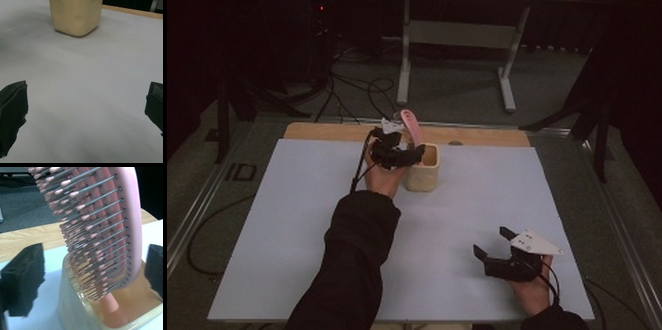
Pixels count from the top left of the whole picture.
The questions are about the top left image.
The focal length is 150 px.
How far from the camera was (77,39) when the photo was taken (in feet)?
0.949

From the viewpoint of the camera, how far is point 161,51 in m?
0.256

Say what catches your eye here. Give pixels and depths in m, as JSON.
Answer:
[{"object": "holder", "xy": [75, 17], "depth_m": 0.259}]

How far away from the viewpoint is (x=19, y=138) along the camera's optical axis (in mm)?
145

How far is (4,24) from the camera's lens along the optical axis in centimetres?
34.8

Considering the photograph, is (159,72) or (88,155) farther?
(159,72)

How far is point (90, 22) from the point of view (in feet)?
0.920

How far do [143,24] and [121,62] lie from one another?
0.522 feet

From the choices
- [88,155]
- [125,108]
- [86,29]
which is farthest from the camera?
[86,29]

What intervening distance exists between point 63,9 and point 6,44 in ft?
0.420

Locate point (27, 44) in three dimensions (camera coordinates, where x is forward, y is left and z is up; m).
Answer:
(0.277, 0.104, 0.071)

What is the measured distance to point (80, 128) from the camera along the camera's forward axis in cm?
15.4

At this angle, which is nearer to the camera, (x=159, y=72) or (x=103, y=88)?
(x=103, y=88)

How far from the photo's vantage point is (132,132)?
0.496ft

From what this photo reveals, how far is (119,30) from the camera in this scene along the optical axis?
0.316 meters

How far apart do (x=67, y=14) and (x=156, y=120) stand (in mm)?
236

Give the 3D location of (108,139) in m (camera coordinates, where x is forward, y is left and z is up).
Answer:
(0.146, -0.026, -0.057)

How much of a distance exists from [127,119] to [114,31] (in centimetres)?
20.8
